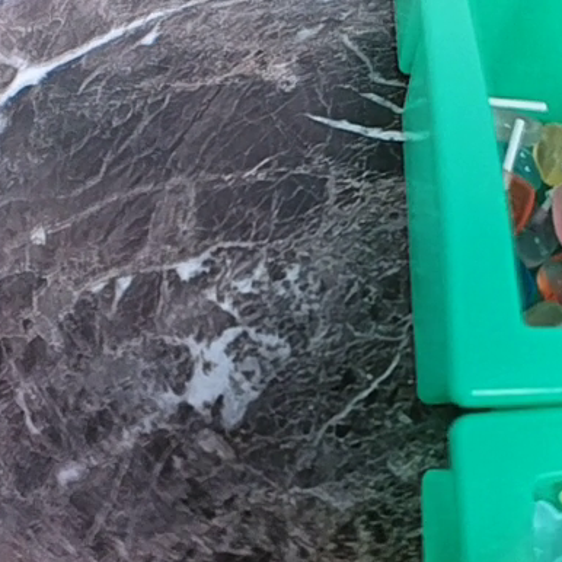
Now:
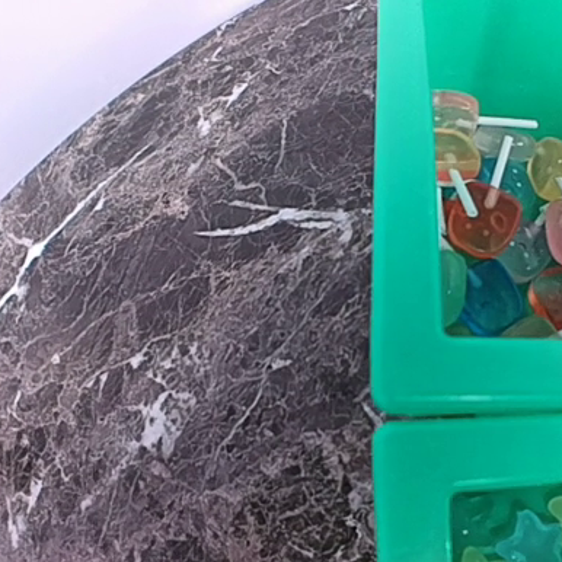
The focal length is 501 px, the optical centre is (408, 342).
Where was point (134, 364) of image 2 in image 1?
[184, 274]
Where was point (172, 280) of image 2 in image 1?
[263, 167]
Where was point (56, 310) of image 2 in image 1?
[50, 165]
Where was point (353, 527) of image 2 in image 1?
hidden
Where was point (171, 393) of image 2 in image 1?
[246, 332]
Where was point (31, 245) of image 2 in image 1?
[24, 68]
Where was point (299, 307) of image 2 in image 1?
hidden
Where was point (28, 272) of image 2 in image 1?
[12, 104]
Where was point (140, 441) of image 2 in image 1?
[182, 395]
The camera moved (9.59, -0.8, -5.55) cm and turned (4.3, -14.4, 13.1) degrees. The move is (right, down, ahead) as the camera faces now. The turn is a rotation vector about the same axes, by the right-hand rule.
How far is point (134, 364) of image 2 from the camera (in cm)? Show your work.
In image 1: (184, 274)
Lens distortion: too large to triangulate
Estimated depth: about 21.1 cm
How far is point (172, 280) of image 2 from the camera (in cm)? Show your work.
In image 1: (263, 167)
Lens distortion: too large to triangulate
Estimated depth: about 22.2 cm
